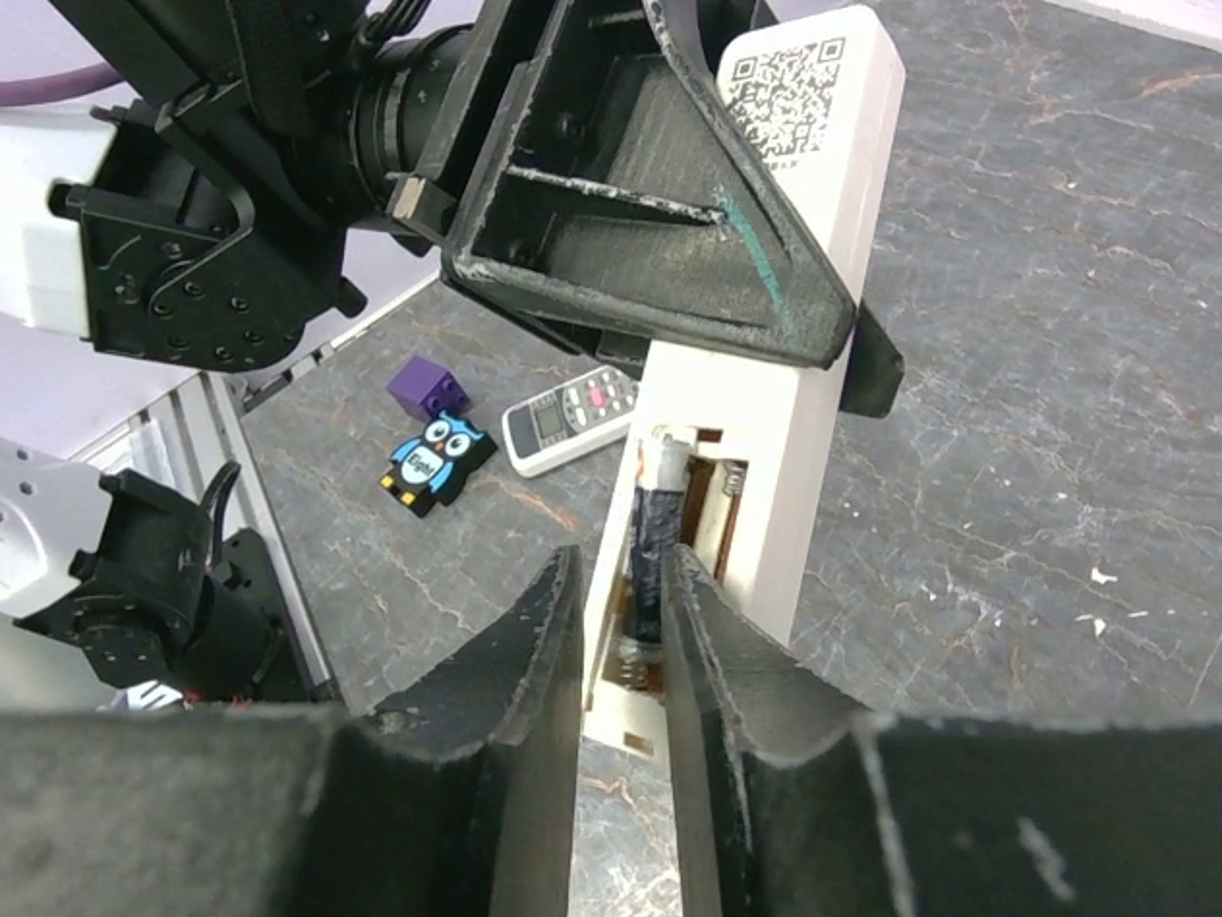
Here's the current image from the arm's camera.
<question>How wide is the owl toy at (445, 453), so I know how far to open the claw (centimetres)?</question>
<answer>About 6.6 cm, judging by the image.</answer>
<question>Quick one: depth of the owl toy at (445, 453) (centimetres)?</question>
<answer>It's 54.1 cm away.</answer>
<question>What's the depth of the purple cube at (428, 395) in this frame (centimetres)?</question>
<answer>About 56.3 cm from the camera.</answer>
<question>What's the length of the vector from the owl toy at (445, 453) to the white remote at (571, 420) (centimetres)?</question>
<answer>Straight line: 8.6 cm.</answer>
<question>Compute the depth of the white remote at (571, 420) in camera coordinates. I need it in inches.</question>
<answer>I'd say 20.7 in.</answer>
